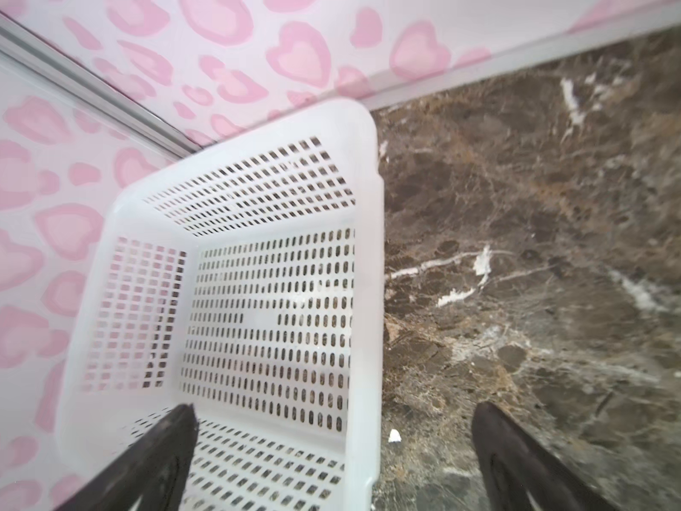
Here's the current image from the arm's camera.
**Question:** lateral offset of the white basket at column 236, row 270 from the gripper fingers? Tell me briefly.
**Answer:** Measured left/right from the fingertips, the white basket at column 236, row 270 sits 11.6 centimeters left.

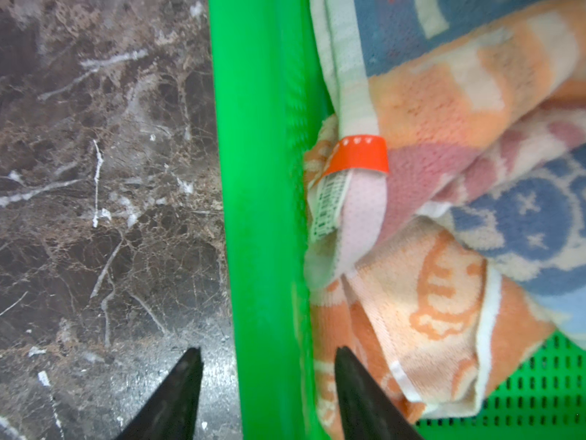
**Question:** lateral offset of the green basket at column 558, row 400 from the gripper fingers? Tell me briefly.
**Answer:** Measured left/right from the fingertips, the green basket at column 558, row 400 sits 17.8 centimeters right.

